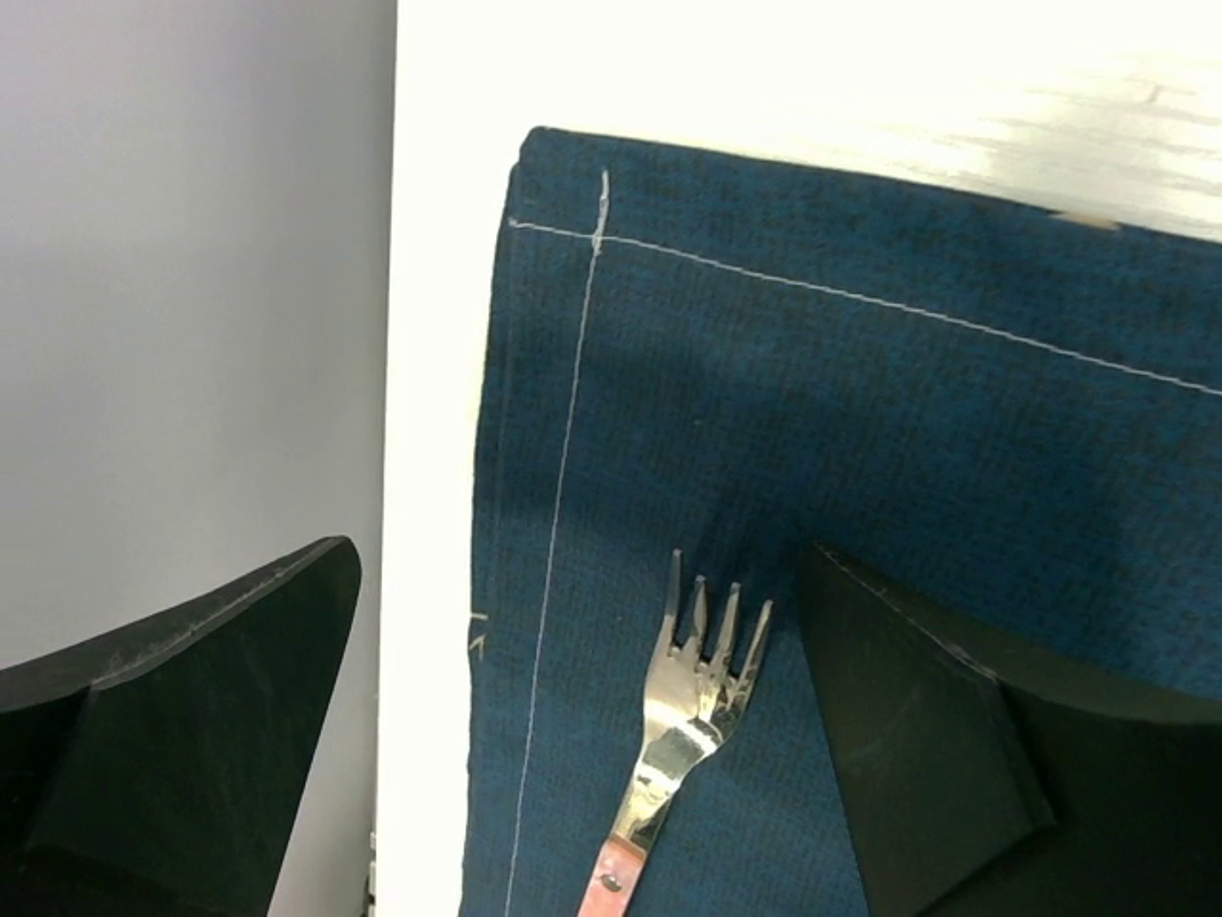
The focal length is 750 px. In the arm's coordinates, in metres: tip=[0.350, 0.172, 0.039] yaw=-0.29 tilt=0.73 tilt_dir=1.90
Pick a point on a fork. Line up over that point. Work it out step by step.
Fork: pixel (697, 698)
Where the gripper would land: (622, 521)
Offset right in the picture ≈ 0.020 m
Offset up in the picture ≈ -0.041 m
Picture right, in the arm's axes = (cos(yaw), sin(yaw)) = (cos(-0.29), sin(-0.29)) = (0.958, -0.286)
Picture up, in the arm's axes = (-sin(yaw), cos(yaw)) = (0.286, 0.958)
Move = offset right × picture right + offset up × picture up = 0.020 × (0.958, -0.286) + (-0.041) × (0.286, 0.958) = (0.007, -0.045) m
Target = tip + move = (0.350, 0.172) + (0.007, -0.045) = (0.357, 0.127) m
Distance to move = √(0.007² + (-0.045)²) = 0.046 m
Lined up to begin with (within 0.02 m)? 0.046 ≥ 0.02, so no
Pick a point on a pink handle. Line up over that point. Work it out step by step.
Pink handle: pixel (617, 870)
Where the gripper would land: (622, 521)
Offset right in the picture ≈ -0.001 m
Offset up in the picture ≈ -0.101 m
Picture right, in the arm's axes = (cos(yaw), sin(yaw)) = (cos(-0.29), sin(-0.29)) = (0.958, -0.286)
Picture up, in the arm's axes = (-sin(yaw), cos(yaw)) = (0.286, 0.958)
Move = offset right × picture right + offset up × picture up = -0.001 × (0.958, -0.286) + (-0.101) × (0.286, 0.958) = (-0.030, -0.096) m
Target = tip + move = (0.350, 0.172) + (-0.030, -0.096) = (0.320, 0.076) m
Distance to move = √((-0.030)² + (-0.096)²) = 0.101 m
Lined up to begin with (within 0.02 m)? 0.101 ≥ 0.02, so no
